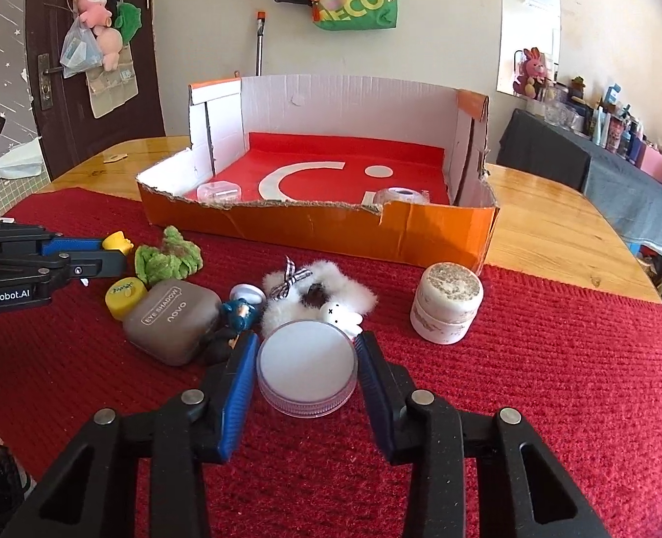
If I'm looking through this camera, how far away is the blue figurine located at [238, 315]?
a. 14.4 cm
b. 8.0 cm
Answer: a.
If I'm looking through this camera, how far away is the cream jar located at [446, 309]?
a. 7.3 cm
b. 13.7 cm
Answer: b.
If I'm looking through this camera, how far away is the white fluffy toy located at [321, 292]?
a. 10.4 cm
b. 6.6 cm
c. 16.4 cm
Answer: c.
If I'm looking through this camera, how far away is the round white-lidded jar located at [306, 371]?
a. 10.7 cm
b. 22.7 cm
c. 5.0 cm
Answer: a.
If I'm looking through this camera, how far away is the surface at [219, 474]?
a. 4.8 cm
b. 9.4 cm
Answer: b.
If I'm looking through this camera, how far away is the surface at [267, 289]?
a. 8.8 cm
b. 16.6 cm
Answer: b.
